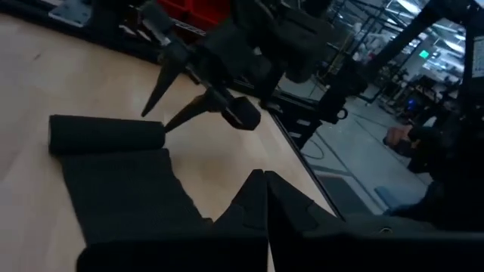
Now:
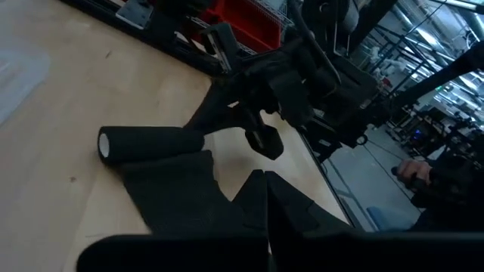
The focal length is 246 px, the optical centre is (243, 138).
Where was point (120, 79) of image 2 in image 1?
[52, 80]
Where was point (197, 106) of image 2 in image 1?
[147, 100]
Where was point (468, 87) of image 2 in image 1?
[455, 50]
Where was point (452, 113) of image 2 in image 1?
[442, 79]
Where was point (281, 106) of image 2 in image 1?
moved
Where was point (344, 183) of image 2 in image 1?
[341, 162]
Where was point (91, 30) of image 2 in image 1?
[19, 33]
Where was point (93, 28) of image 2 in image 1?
[22, 31]
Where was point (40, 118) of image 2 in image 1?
out of view
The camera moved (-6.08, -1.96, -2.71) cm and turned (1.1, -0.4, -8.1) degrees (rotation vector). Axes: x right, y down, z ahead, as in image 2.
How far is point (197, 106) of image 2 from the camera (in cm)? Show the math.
Match in image 1: (147, 100)
Lens distortion: small
With the camera's turn undone = (147, 100) rotated by (-1.1, 0.4, 8.1) degrees = (155, 92)
Shift in x = 155 − 197 = -42 px
Pixels from centre = 155 − 243 = -88 px
Depth = (focal length × move right − pixels from centre × move ahead) / shift = (246 × (-6.08) − (-88) × (-2.71)) / (-42) = (-1495.68 − 238.48) / (-42) = -1734.16 / (-42) = 41.3 cm
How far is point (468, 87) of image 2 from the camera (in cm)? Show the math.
Match in image 1: (455, 50)
Lens distortion: small
With the camera's turn undone = (455, 50) rotated by (-1.1, 0.4, 8.1) degrees = (467, 86)
Shift in x = 467 − 468 = -1 px, too small to triangulate
Depth ≈ 436.3 cm
